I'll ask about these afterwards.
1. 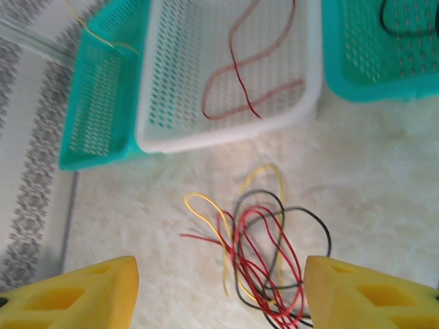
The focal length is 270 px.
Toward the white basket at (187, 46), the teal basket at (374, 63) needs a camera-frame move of 8 in left, 4 in up and 7 in forward.
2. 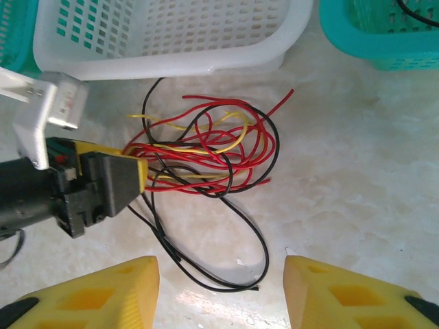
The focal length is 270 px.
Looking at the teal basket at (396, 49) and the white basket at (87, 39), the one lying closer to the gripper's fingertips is the teal basket.
